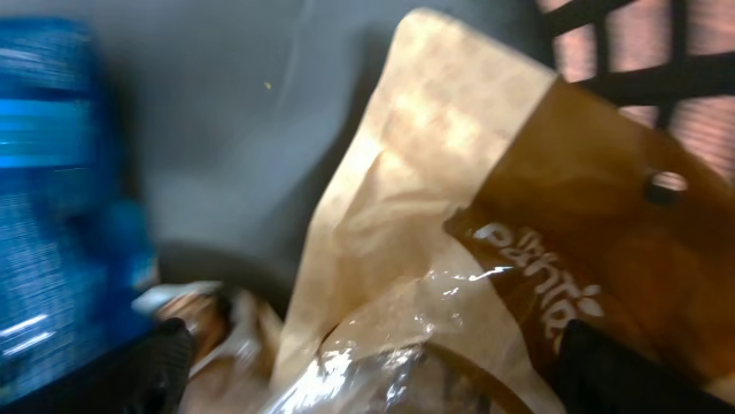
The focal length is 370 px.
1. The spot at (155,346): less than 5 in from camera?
Yep
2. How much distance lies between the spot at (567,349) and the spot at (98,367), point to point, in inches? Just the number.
3.7
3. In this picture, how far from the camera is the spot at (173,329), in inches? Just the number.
3.3
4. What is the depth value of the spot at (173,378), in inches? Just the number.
3.3
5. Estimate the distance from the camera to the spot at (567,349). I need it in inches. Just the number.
3.3
